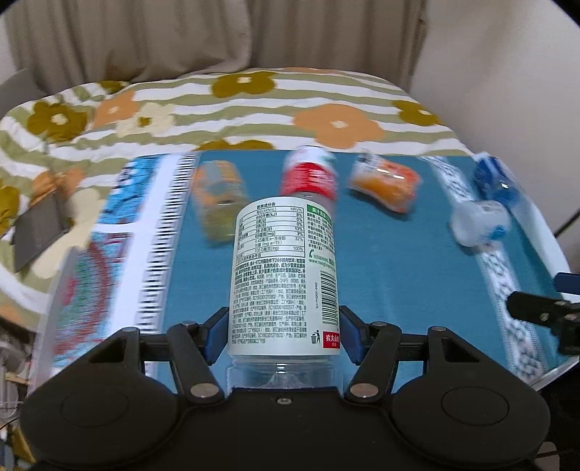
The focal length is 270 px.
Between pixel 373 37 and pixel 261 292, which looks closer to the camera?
pixel 261 292

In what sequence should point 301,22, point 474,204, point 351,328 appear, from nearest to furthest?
1. point 351,328
2. point 474,204
3. point 301,22

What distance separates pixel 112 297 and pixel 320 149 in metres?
0.298

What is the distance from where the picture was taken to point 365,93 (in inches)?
37.05

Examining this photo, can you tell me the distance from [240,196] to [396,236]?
7.51 inches

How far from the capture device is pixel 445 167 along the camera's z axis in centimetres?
40.5

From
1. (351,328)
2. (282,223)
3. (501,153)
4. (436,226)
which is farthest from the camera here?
(501,153)

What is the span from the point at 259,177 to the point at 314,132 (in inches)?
19.05

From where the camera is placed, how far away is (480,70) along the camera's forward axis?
67.6 centimetres

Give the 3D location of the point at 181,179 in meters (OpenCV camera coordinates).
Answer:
(-0.147, -0.101, 0.355)

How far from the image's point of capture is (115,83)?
1021 mm

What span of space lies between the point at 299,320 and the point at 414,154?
0.762m

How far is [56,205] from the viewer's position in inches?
21.96

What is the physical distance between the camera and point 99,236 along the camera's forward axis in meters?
0.293

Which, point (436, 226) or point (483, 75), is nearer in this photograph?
point (436, 226)

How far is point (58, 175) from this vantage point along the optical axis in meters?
0.658

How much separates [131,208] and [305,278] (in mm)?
306

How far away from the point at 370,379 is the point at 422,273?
0.258m

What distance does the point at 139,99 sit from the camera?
879 millimetres

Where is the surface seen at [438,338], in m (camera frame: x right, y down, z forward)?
(0.058, 0.033, 0.086)

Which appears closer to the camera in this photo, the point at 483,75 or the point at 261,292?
the point at 261,292

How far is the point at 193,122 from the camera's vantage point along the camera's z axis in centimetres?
79.5

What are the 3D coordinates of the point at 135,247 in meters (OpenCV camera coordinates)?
(-0.180, -0.004, 0.289)
